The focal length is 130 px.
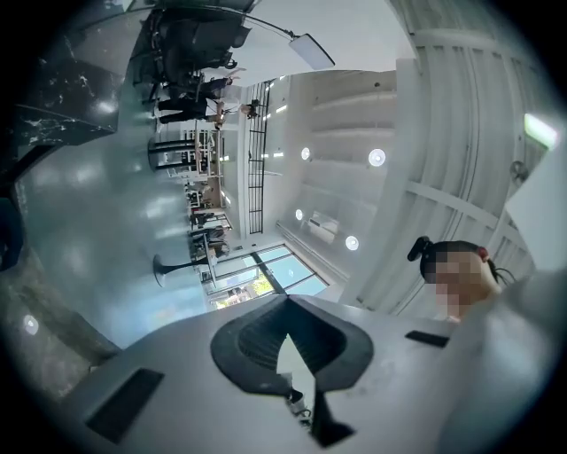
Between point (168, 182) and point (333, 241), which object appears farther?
point (333, 241)

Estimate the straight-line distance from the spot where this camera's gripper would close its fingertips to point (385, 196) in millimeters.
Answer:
1708

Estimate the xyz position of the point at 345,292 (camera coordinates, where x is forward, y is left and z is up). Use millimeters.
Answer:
(2084, -1029, -1114)

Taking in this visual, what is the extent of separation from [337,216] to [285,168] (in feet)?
12.725

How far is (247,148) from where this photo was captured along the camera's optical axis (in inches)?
220.92

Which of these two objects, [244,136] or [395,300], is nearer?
[395,300]

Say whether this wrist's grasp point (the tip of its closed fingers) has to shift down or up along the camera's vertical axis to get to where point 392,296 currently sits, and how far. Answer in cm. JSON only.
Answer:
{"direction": "down", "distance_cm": 95.7}

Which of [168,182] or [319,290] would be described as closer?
[168,182]

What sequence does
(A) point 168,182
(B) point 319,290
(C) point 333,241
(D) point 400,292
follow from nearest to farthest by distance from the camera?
(D) point 400,292, (A) point 168,182, (B) point 319,290, (C) point 333,241

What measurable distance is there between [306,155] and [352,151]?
6.656 ft

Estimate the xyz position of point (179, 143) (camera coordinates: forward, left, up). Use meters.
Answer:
(1.670, 1.821, 1.446)

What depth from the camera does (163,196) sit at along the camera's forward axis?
7.451 feet

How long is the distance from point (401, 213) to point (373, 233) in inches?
17.38

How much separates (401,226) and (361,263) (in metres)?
0.763

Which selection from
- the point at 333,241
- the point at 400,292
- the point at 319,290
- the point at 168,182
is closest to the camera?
the point at 400,292

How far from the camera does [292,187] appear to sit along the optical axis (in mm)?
7796

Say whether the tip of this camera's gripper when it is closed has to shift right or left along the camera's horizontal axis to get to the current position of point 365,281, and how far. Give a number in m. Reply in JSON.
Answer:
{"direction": "right", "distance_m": 1.183}

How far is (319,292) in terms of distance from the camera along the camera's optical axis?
177.88 inches

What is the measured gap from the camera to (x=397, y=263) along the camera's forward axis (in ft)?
4.795

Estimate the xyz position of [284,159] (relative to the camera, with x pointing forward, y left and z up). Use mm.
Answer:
(6852, 108, 3808)

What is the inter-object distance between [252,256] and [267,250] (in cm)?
88.2

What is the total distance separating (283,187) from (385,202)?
6736 millimetres

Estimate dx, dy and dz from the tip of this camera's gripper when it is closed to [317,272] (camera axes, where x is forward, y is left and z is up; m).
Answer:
(5.455, -1.331, -1.881)

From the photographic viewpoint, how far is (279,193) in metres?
7.645

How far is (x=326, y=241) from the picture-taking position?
633.1 centimetres

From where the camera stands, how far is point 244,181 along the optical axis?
247.76 inches

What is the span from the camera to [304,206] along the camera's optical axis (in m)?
7.765
